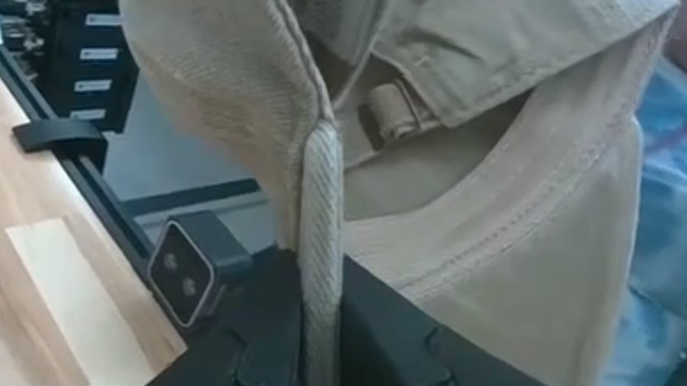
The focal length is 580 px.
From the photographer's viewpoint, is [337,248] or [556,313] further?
[556,313]

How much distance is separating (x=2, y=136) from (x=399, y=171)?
327 mm

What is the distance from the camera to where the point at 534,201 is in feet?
0.48

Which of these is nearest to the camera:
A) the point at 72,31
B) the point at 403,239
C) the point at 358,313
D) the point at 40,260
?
the point at 358,313

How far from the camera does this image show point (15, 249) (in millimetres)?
292

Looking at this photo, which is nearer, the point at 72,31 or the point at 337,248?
the point at 337,248

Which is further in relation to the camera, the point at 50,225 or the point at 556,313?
the point at 50,225

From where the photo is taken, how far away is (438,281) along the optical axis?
138 millimetres

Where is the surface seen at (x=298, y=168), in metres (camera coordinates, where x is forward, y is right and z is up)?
(0.093, -0.007, 0.004)

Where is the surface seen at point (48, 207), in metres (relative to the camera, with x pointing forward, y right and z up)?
(0.327, -0.178, -0.009)

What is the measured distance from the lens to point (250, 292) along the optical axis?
0.09 metres

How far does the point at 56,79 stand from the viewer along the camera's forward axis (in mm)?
622

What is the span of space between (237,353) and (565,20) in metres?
0.12

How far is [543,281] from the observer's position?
0.15m

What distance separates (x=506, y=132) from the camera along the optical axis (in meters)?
0.15

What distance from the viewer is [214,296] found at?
274 mm

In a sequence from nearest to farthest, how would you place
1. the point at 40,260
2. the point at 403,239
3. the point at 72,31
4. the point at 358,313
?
the point at 358,313 → the point at 403,239 → the point at 40,260 → the point at 72,31

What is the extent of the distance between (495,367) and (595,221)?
0.10 m

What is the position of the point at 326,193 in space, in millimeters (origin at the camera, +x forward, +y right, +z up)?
(88, -3, 0)

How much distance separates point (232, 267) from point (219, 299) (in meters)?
0.02

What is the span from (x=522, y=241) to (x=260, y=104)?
3.07 inches

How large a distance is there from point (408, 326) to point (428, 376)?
1.3 centimetres

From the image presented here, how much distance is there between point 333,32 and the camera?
118 millimetres
